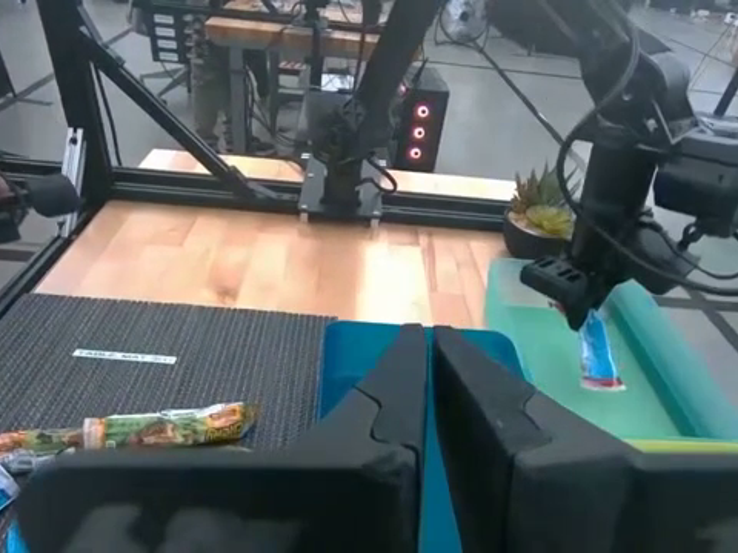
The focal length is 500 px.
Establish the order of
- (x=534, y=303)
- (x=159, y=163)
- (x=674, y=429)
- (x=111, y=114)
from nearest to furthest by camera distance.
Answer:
(x=674, y=429) → (x=534, y=303) → (x=111, y=114) → (x=159, y=163)

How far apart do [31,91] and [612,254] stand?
3.80 metres

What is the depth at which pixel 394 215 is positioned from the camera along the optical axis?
774 mm

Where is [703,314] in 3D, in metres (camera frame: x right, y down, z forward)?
(1.423, 0.160, 2.088)

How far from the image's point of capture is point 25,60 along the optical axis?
343.6 centimetres

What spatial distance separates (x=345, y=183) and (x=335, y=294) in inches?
7.73

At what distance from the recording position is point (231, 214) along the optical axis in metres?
0.75

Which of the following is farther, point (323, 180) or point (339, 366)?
point (323, 180)

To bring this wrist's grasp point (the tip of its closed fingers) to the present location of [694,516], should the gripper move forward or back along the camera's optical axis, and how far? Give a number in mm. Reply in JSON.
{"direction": "back", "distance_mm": 75}

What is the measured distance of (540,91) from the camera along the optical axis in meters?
4.33

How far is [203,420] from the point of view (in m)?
0.42

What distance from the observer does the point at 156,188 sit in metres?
0.76

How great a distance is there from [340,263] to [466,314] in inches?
7.16

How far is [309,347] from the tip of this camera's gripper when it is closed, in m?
0.45

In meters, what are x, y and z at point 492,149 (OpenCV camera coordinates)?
(0.818, -0.838, 3.271)

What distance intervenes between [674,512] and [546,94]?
15.624 feet

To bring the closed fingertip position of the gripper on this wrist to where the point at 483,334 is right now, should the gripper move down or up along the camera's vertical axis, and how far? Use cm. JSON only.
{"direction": "down", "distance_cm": 3.9}

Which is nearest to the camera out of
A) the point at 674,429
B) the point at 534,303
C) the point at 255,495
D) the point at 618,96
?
the point at 255,495

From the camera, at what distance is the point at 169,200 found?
0.75m

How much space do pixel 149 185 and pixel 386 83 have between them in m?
0.40

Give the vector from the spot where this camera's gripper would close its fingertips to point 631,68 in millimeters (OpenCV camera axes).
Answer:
(202, -187, 290)

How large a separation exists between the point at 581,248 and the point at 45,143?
9.777ft

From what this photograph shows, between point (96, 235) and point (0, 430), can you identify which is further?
point (96, 235)

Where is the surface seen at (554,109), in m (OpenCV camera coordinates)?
(1.475, -1.328, 3.925)

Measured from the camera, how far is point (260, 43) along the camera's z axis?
175.4 cm

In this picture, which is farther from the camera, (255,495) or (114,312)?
(114,312)

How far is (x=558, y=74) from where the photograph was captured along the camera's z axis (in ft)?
15.46
